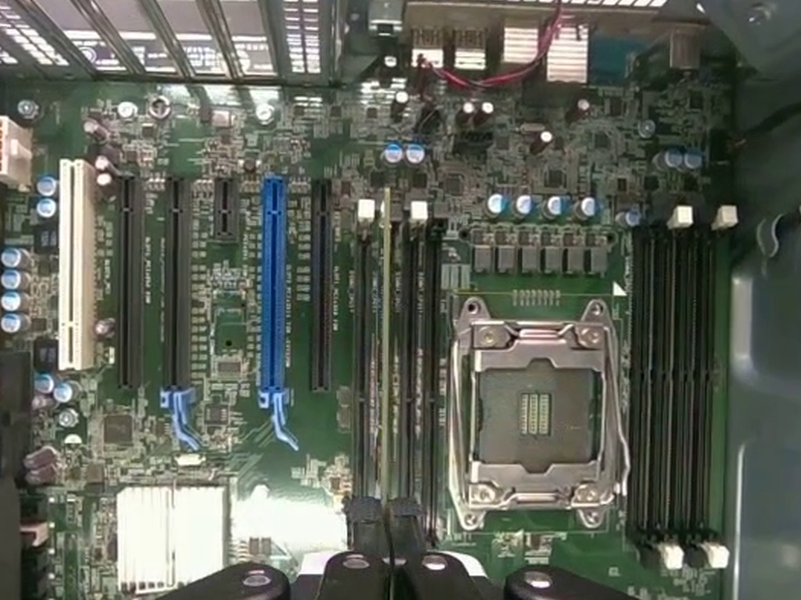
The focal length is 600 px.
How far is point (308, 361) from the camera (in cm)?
26.2
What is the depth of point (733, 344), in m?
0.27
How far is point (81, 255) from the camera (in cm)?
24.3
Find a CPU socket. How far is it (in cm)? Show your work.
Pixel: (536, 442)
Opposite edges: (535, 320), (539, 507)
Size in the image = √((539 − 535)² + (507 − 320)²) = 187 px
Real size ≈ 8.3 cm
Distance from the camera = focal length × real size ÷ size in the image = 600 × 8.3 ÷ 187 = 26.6 cm
